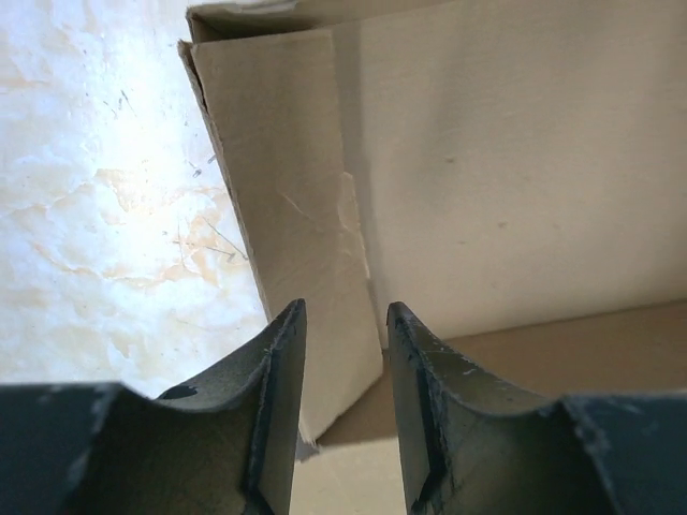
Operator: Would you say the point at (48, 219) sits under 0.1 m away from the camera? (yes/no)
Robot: No
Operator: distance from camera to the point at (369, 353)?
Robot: 0.228 m
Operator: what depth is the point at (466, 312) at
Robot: 0.245 m
